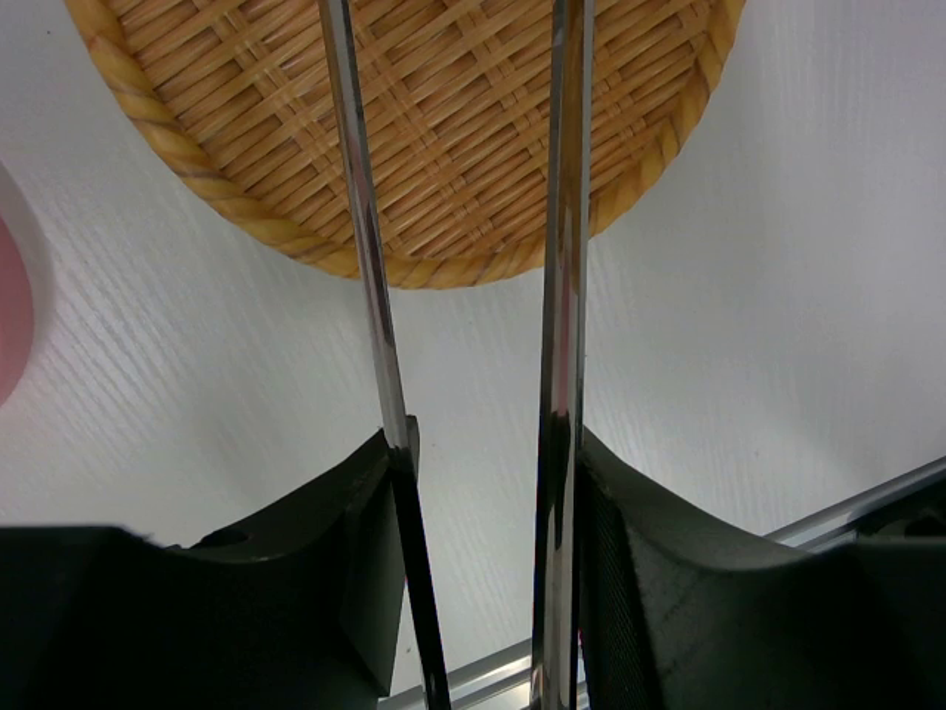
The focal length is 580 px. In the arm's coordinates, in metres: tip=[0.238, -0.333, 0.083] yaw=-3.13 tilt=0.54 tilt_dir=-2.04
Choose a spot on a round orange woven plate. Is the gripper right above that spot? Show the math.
Round orange woven plate: at (222, 80)
Where the gripper would land: (435, 338)
Error right in the image ≈ -0.057 m
Error up in the image ≈ 0.085 m
Image right, in the arm's axes = (cos(yaw), sin(yaw)) = (cos(-3.13), sin(-3.13)) = (-1.000, -0.012)
Image up, in the arm's axes = (-sin(yaw), cos(yaw)) = (0.012, -1.000)
Move = error right × image right + error up × image up = -0.057 × (-1.000, -0.012) + 0.085 × (0.012, -1.000) = (0.058, -0.084) m
Goal = tip + move = (0.238, -0.333) + (0.058, -0.084) = (0.296, -0.417) m
Distance to move = √(0.058² + (-0.084)²) = 0.102 m
Lined up (within 0.02 m)? 0.102 ≥ 0.02, so no
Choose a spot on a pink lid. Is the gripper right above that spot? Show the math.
Pink lid: at (15, 287)
Where the gripper would land: (435, 338)
Error right in the image ≈ -0.124 m
Error up in the image ≈ 0.030 m
Image right, in the arm's axes = (cos(yaw), sin(yaw)) = (cos(-3.13), sin(-3.13)) = (-1.000, -0.012)
Image up, in the arm's axes = (-sin(yaw), cos(yaw)) = (0.012, -1.000)
Move = error right × image right + error up × image up = -0.124 × (-1.000, -0.012) + 0.030 × (0.012, -1.000) = (0.124, -0.029) m
Goal = tip + move = (0.238, -0.333) + (0.124, -0.029) = (0.362, -0.362) m
Distance to move = √(0.124² + (-0.029)²) = 0.127 m
Lined up (within 0.02 m)? 0.127 ≥ 0.02, so no
